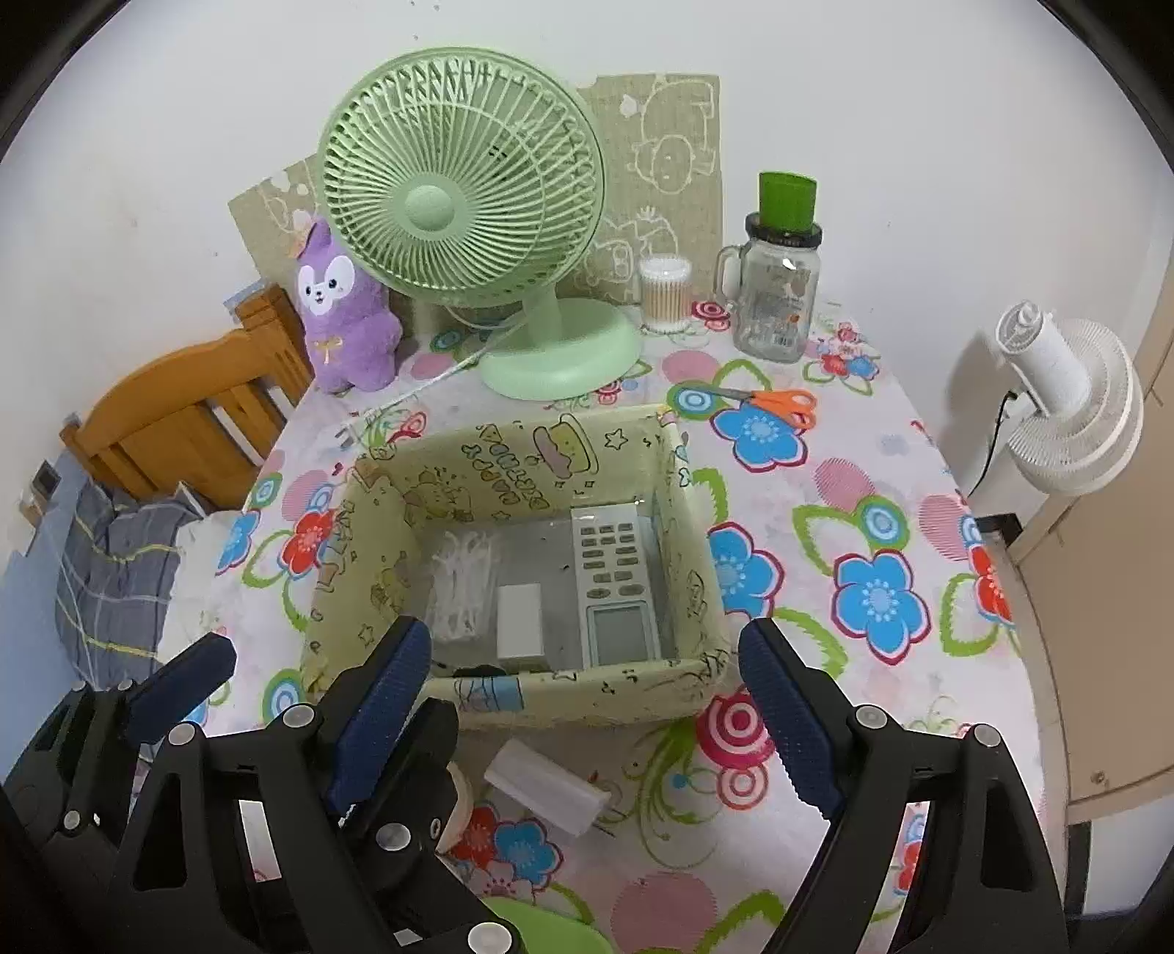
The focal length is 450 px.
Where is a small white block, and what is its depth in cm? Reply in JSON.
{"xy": [519, 621], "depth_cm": 24.4}
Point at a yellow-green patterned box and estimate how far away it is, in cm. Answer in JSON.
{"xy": [587, 694], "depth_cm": 16.6}
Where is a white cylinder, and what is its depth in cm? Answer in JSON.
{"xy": [546, 789], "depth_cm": 18.5}
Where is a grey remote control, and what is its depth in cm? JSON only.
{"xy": [613, 580], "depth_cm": 26.7}
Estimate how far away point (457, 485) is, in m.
0.285
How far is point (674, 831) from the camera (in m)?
0.197
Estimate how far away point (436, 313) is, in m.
0.528
